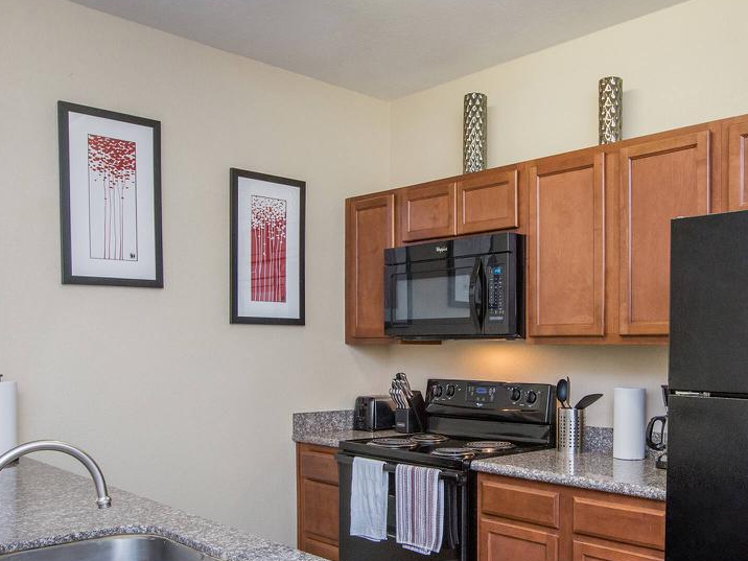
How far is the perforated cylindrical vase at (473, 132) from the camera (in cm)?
332.8
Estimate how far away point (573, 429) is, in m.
3.00
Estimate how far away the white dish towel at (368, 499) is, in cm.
303.9
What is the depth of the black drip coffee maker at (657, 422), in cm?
276.9
